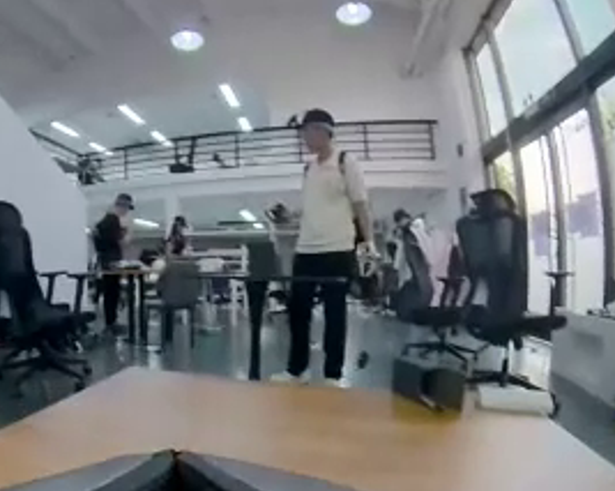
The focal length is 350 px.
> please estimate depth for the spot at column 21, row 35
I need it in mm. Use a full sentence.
In this image, the depth of the spot at column 21, row 35 is roughly 4741 millimetres.
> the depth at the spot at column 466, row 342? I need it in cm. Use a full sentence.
Along the camera's viewing axis, the spot at column 466, row 342 is 306.1 centimetres out.
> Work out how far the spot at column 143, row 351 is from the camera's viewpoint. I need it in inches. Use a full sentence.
The depth of the spot at column 143, row 351 is 112.5 inches.
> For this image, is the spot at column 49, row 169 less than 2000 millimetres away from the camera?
No.
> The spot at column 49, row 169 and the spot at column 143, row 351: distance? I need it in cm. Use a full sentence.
The Euclidean distance from the spot at column 49, row 169 to the spot at column 143, row 351 measures 320.6 centimetres.
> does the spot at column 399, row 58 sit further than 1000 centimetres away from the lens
No.
